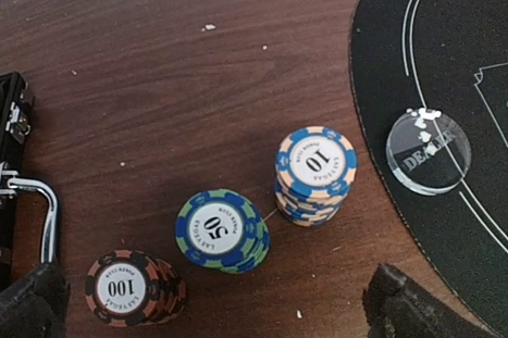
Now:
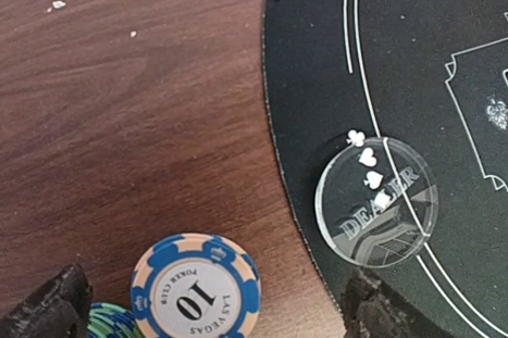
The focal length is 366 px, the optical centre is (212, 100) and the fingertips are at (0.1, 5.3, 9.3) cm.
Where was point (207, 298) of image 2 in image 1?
[325, 159]
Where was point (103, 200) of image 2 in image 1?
[243, 142]
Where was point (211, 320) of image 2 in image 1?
[327, 171]
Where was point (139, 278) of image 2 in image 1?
[284, 146]
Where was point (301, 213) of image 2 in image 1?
[377, 154]
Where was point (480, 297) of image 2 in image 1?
out of view
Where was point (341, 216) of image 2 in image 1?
[403, 155]
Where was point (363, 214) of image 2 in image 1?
[419, 155]
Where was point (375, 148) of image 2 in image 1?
[425, 118]
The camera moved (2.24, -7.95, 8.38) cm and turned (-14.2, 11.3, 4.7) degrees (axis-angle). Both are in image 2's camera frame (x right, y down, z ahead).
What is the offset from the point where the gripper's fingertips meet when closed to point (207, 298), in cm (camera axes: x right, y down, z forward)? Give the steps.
In image 1: (325, 159)
Lens distortion: large, but it mostly cancels out here
With the camera's turn undone = (325, 159) rotated by (14.2, -11.3, -4.7) degrees = (249, 61)
Shift in y = 61 - 298 = -237 px
Pixels from centre = 61 - 100 = -39 px
Depth = (focal length * move down - pixels from centre * move ahead) / shift = (366 * (-7.95) - (-39) * 8.38) / (-237) = (-2909.7 - (-326.82)) / (-237) = -2582.88 / (-237) = 10.9 cm
Right of the camera ≈ -0.1 cm
Down from the camera ≈ 6.5 cm
Offset = (right, down, depth) - fingertips = (-0.1, 6.5, 10.9) - (0.1, 5.3, 9.3) = (-0.2, 1.2, 1.6) cm
Between the fingers? maybe
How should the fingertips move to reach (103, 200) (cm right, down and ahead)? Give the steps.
In image 1: (243, 142)
Lens distortion: small
With the camera's turn undone = (243, 142) rotated by (14.2, -11.3, -4.7) degrees = (170, 51)
Shift in y = 51 - 200 = -149 px
Pixels from centre = 51 - 100 = -49 px
Depth = (focal length * move down - pixels from centre * move ahead) / shift = (366 * (-7.95) - (-49) * 8.38) / (-149) = (-2909.7 - (-410.62)) / (-149) = -2499.08 / (-149) = 16.8 cm
Right of the camera ≈ -5.3 cm
Down from the camera ≈ 4.9 cm
Offset = (right, down, depth) - fingertips = (-5.3, 4.9, 16.8) - (0.1, 5.3, 9.3) = (-5.4, -0.4, 7.5) cm
Between the fingers? no
